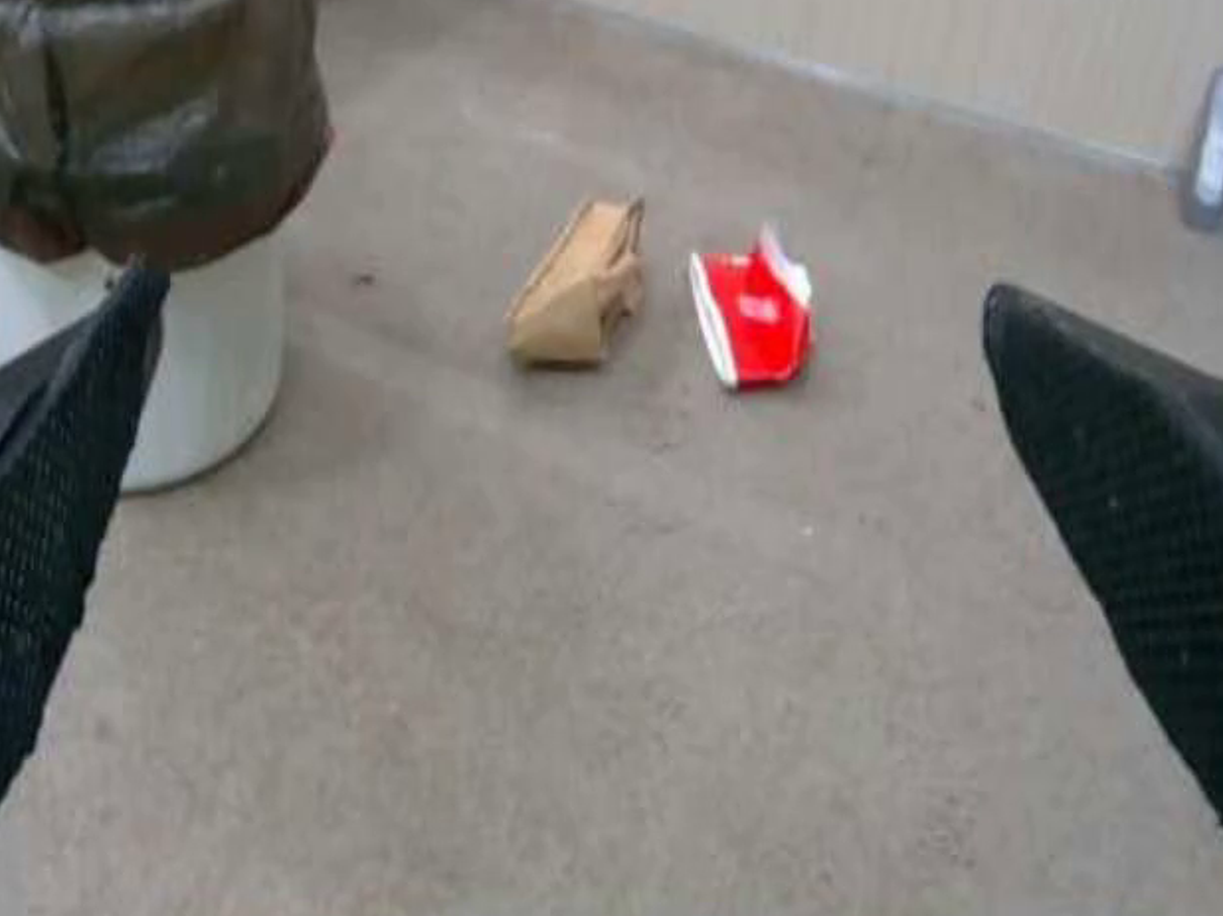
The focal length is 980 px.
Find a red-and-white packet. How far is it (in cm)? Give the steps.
Location: (751, 295)
Endpoints: (701, 322), (811, 295)
Size in the image = sqrt((811 - 701)^2 + (322 - 295)^2) = 113 px
True size ≈ 9.3 cm
Depth = focal length * true size / size in the image = 980 * 9.3 / 113 = 80.7 cm
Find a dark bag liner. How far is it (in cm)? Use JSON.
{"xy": [117, 91], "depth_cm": 51.8}
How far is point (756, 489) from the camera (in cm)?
71.0
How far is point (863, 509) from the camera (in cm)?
70.5
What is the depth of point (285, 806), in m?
0.50
